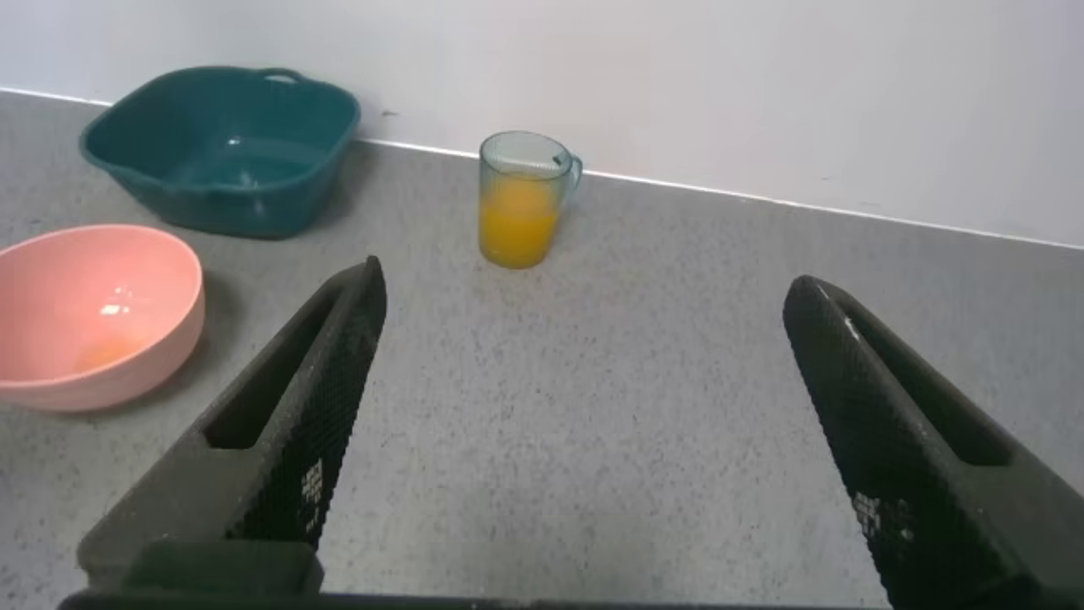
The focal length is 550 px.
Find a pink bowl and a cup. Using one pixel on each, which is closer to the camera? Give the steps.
Pink bowl: at (95, 314), depth: about 41.2 cm
Cup: at (522, 200), depth: about 48.6 cm
Comparison: 41.2 < 48.6
Closer to the camera: pink bowl
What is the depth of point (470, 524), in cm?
36.7
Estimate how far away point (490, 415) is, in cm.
42.7
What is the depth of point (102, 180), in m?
0.557
